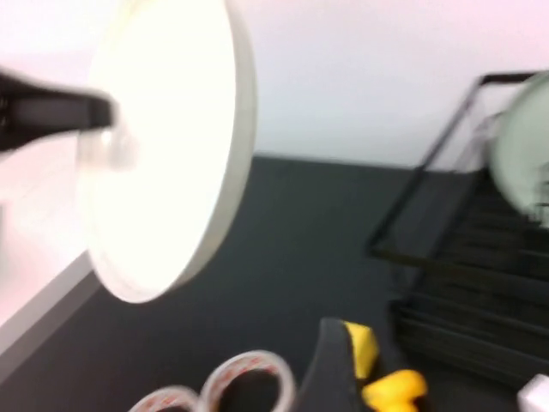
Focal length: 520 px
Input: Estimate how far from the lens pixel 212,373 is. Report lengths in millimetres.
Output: Approx. 526 mm.
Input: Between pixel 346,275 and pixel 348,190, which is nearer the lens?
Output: Pixel 346,275.
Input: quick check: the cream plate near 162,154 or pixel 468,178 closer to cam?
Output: The cream plate near 162,154.
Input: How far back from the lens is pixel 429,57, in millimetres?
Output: Approx. 638 mm.
